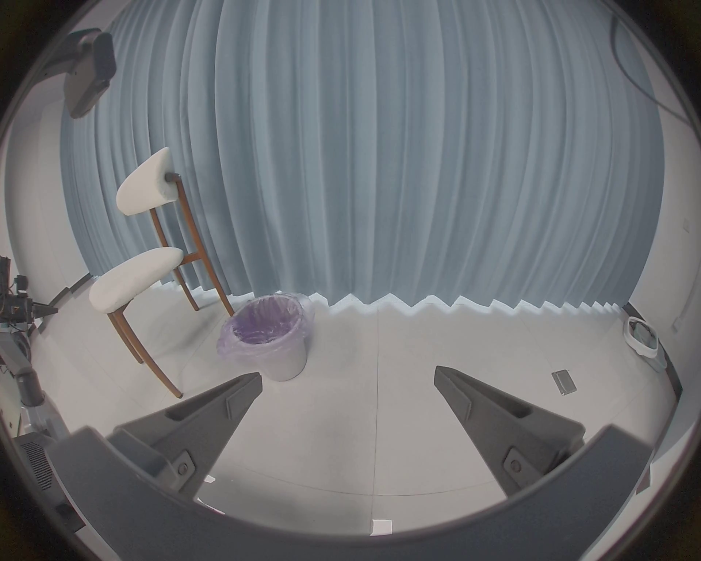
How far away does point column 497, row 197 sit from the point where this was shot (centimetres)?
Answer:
61.3 centimetres
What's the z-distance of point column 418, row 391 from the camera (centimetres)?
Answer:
55.5 centimetres
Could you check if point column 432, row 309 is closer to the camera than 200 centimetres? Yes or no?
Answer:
yes
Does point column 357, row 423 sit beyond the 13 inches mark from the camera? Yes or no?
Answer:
yes
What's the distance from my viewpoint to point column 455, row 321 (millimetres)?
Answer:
807 millimetres
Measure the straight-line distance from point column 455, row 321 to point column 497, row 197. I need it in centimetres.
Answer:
57.9 centimetres
